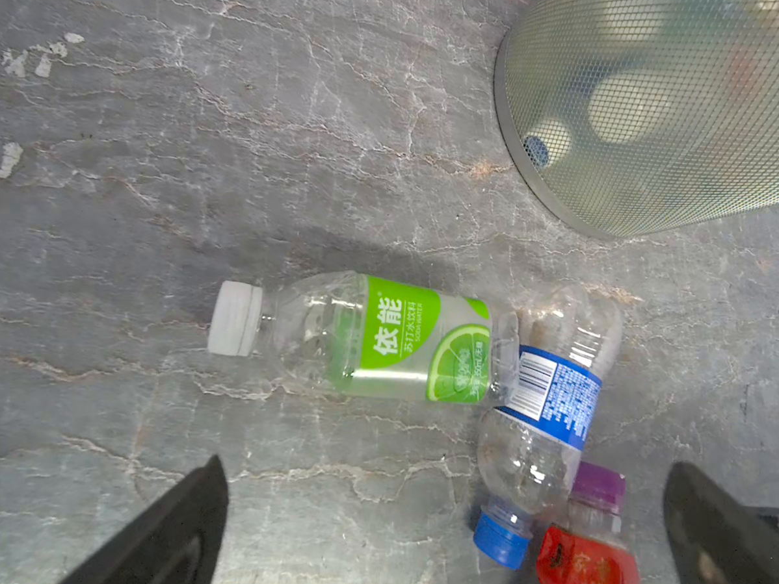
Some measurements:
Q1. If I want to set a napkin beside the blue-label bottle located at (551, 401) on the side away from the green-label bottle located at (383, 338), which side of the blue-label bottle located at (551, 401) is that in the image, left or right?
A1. Right.

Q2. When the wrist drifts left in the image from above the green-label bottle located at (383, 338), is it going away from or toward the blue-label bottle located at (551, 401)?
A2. Away from.

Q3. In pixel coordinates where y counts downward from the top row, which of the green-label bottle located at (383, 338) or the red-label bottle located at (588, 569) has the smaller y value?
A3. The green-label bottle.

